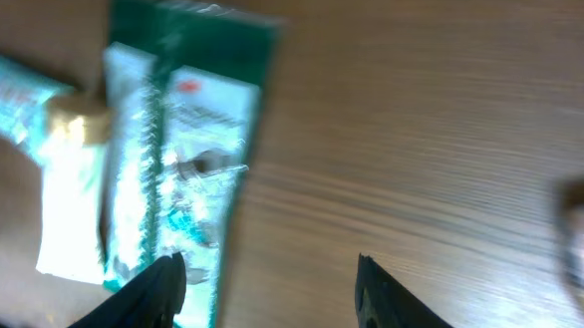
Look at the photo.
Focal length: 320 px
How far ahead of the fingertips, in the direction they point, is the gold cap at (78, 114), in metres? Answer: 0.171
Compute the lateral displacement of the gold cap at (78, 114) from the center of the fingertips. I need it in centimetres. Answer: left: 14.6
